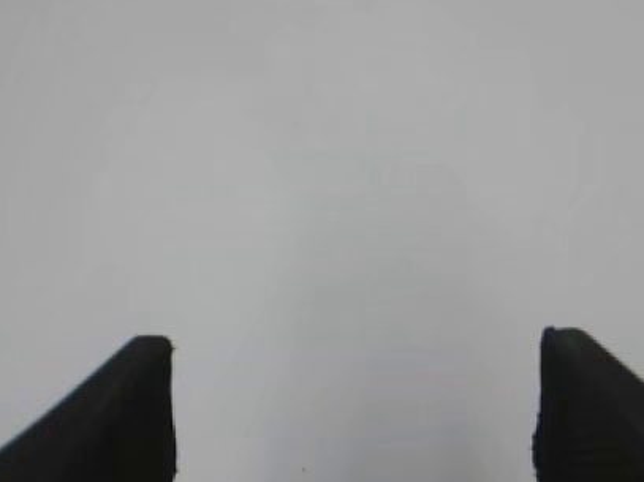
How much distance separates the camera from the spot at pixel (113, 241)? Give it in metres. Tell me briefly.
The depth of the spot at pixel (113, 241) is 0.403 metres.
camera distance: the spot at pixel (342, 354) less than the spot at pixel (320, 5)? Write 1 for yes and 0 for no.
1
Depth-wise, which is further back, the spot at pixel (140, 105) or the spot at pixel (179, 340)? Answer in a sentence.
Between the spot at pixel (140, 105) and the spot at pixel (179, 340), the more distant from the lens is the spot at pixel (140, 105).
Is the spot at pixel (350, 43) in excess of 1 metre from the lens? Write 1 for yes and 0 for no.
0
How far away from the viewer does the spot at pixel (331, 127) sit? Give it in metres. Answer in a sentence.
Measured from the camera, the spot at pixel (331, 127) is 0.454 metres away.
